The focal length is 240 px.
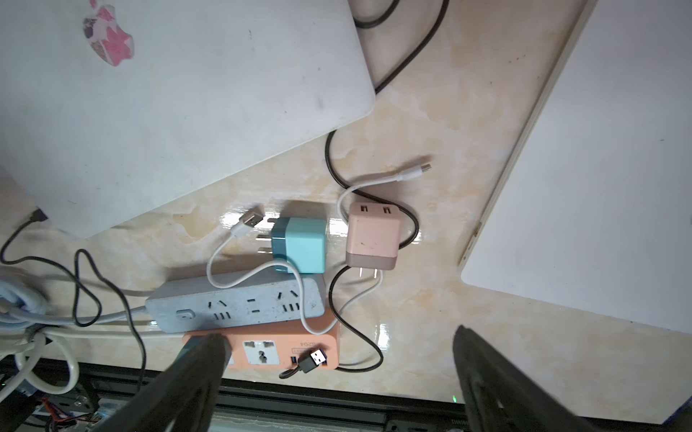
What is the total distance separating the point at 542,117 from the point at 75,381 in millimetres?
575

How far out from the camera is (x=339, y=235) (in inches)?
8.93

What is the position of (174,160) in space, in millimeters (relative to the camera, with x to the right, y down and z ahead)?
(-130, -36, 192)

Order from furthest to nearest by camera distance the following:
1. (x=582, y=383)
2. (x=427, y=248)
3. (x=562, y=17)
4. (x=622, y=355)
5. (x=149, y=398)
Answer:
(x=582, y=383) → (x=622, y=355) → (x=427, y=248) → (x=562, y=17) → (x=149, y=398)

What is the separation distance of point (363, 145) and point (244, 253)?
0.151 metres

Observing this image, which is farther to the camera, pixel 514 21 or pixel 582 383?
pixel 582 383

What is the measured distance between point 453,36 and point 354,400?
1.250 ft

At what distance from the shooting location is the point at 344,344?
0.920ft

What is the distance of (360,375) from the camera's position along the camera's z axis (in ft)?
0.984

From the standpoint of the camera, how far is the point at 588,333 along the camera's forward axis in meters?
0.253

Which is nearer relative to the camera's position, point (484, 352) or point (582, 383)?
point (484, 352)

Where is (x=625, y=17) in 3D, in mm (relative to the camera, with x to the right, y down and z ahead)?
(173, -108, 146)

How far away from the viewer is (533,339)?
261 millimetres

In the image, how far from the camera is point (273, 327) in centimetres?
24.2

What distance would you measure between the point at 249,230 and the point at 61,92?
164 mm

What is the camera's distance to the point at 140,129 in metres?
0.184

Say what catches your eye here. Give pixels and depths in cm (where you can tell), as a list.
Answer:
- pink plug [371, 234]: 19.4 cm
- loose teal plug [300, 245]: 20.2 cm
- orange power strip [284, 335]: 23.8 cm
- white cable [226, 286]
- grey strip [240, 303]: 23.0 cm

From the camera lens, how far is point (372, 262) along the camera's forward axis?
200 mm
